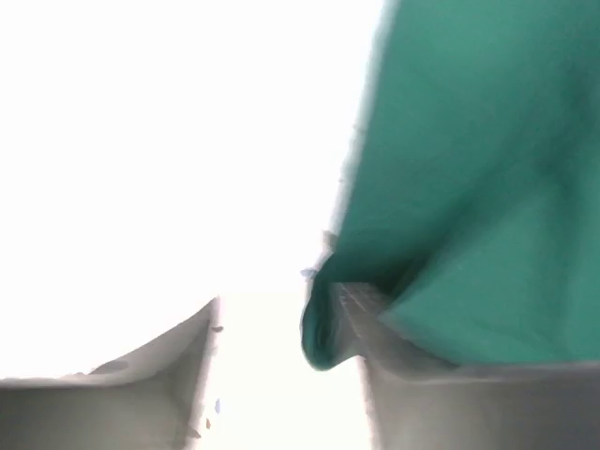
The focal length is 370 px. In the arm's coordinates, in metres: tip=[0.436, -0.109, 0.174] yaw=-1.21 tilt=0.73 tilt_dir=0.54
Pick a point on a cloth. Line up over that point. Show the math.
Cloth: at (519, 283)
Where the gripper would land: (322, 234)
Error right in the picture ≈ 0.152 m
Error up in the picture ≈ -0.032 m
Picture right, in the arm's axes = (cos(yaw), sin(yaw)) = (cos(-1.21), sin(-1.21)) = (0.353, -0.936)
Picture up, in the arm's axes = (-sin(yaw), cos(yaw)) = (0.936, 0.353)
Move = error right · picture right + error up · picture up = 0.152 · (0.353, -0.936) + (-0.032) · (0.936, 0.353) = (0.024, -0.154) m
Target = tip + move = (0.436, -0.109) + (0.024, -0.154) = (0.460, -0.263) m
Distance to move = √(0.024² + (-0.154)²) = 0.156 m
Lined up to begin with (within 0.02 m)? 0.156 ≥ 0.02, so no
